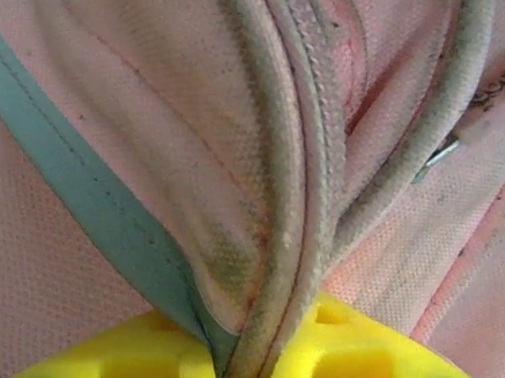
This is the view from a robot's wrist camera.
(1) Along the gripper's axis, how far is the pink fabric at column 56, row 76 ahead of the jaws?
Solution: 0.018 m
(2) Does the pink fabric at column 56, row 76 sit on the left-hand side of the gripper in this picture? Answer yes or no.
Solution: Yes
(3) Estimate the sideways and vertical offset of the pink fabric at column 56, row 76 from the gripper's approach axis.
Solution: Left by 0.029 m and up by 0.040 m
